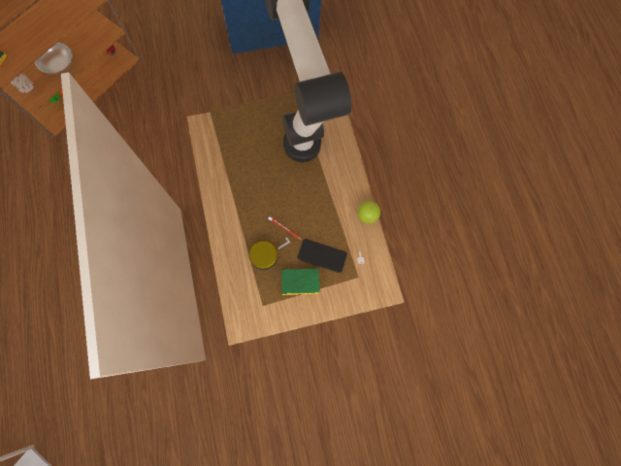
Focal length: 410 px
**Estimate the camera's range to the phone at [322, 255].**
1.23 m.

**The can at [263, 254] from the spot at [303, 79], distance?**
0.51 m.

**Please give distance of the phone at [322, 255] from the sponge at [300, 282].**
0.11 m.

